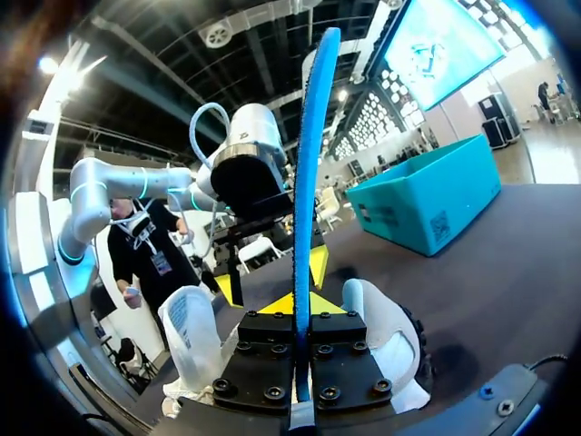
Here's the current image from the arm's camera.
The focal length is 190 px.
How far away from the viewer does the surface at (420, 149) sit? Its depth is about 552.2 cm.
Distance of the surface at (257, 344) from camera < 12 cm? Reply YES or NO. YES
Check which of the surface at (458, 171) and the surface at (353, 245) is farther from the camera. The surface at (353, 245).
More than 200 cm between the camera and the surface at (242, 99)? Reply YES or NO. YES
